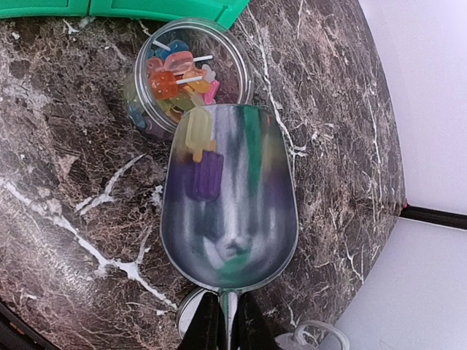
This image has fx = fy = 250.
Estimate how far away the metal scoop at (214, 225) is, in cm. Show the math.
Actual size ≈ 5.8 cm
Edges: (161, 221), (296, 232)
Apparent size = √((296 − 161)² + (232 − 221)²) = 135 px
Distance = focal length × actual size ÷ apparent size = 250 × 5.8 ÷ 135 = 10.7 cm
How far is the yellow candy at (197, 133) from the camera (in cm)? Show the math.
Actual size ≈ 1.2 cm
Edges: (186, 135), (211, 132)
Apparent size = √((211 − 186)² + (135 − 132)²) = 25 px
Distance = focal length × actual size ÷ apparent size = 250 × 1.2 ÷ 25 = 12.0 cm
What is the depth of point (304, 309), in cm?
34.9
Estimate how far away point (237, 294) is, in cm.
8.3
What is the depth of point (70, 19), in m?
0.15
